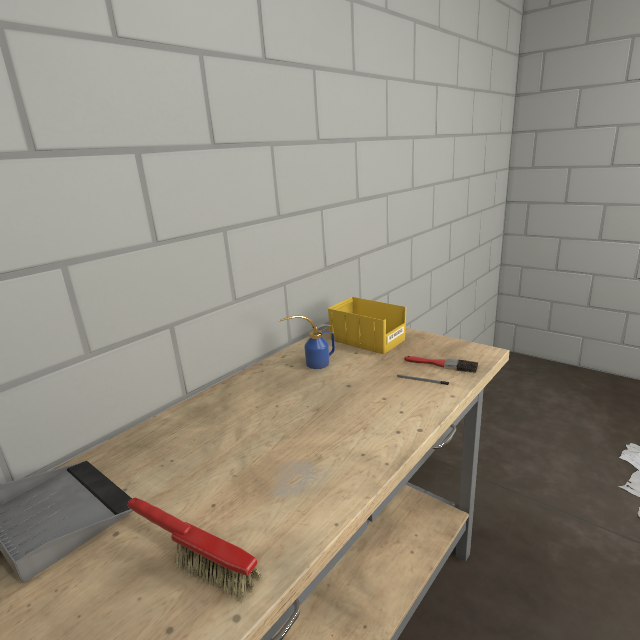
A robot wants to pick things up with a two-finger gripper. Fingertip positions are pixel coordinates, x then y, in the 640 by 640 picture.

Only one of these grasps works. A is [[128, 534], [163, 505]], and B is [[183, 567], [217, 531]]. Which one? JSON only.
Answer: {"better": "B", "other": "off_balance"}

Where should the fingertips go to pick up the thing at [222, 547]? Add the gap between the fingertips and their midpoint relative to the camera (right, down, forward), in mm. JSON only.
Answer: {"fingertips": [[174, 559], [205, 526]], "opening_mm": 76, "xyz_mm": [-221, 380, 759]}

